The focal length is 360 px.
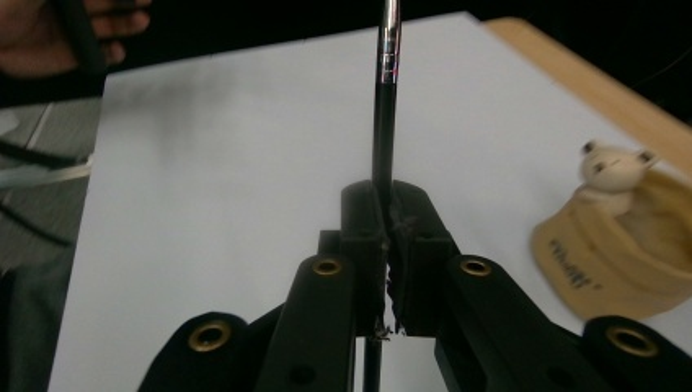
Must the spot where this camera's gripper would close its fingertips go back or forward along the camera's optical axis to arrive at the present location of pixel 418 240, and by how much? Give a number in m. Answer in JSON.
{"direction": "back", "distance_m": 0.036}

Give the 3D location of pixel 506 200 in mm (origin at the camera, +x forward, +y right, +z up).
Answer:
(295, 135, -3)

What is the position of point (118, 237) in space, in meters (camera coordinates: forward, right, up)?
(0.279, -0.180, -0.032)

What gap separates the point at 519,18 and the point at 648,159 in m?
1.359

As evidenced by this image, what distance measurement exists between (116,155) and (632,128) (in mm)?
536

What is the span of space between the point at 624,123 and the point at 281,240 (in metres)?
0.392

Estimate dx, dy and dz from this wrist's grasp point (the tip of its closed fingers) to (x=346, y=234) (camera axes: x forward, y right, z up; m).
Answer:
(-0.032, -0.009, 0.000)

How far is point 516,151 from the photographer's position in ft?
1.090

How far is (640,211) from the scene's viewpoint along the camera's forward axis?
0.223m

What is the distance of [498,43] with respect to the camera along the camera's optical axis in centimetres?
46.9

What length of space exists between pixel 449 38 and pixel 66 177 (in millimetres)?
1282

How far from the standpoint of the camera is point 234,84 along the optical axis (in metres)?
0.414

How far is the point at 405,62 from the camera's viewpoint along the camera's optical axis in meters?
0.437

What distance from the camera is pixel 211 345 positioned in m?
0.057

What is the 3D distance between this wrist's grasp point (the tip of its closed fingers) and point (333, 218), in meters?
0.174

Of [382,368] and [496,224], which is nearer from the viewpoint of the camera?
[382,368]

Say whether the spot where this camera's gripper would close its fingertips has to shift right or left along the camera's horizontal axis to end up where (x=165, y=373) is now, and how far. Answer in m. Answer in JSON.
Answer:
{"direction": "left", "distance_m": 0.035}

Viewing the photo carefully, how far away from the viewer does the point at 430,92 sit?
0.397m

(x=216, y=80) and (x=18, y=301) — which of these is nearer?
(x=18, y=301)

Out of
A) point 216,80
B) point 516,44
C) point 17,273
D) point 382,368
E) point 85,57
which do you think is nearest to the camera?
point 382,368

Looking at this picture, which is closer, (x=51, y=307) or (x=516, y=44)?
(x=51, y=307)

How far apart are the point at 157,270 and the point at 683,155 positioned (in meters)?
0.494

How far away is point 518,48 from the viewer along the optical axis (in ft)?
1.627

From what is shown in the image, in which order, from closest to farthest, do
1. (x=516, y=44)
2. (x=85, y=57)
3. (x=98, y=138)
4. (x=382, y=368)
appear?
(x=382, y=368) < (x=85, y=57) < (x=98, y=138) < (x=516, y=44)

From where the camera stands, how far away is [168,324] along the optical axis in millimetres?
234

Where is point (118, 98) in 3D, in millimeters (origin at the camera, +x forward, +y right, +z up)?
(403, -259, 112)

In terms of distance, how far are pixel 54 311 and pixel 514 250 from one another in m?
0.348
